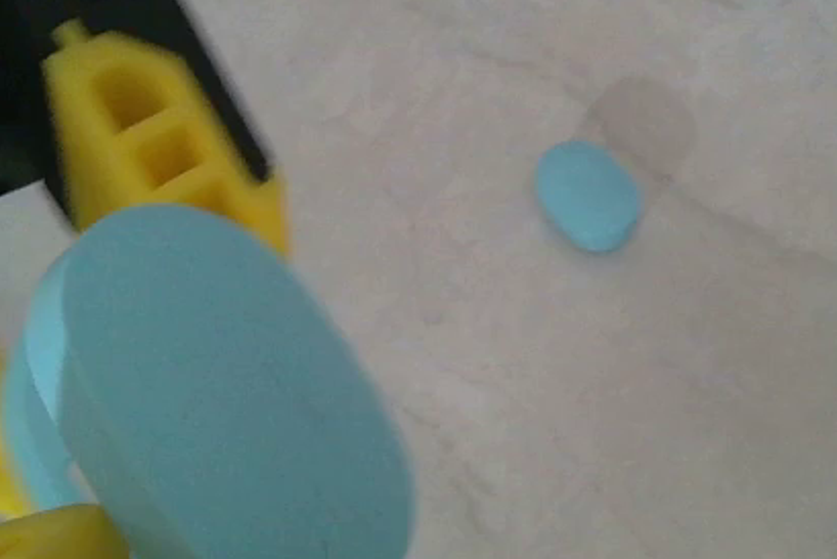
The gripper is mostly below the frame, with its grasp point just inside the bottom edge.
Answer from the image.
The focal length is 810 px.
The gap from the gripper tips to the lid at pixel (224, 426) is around 1.4 in.
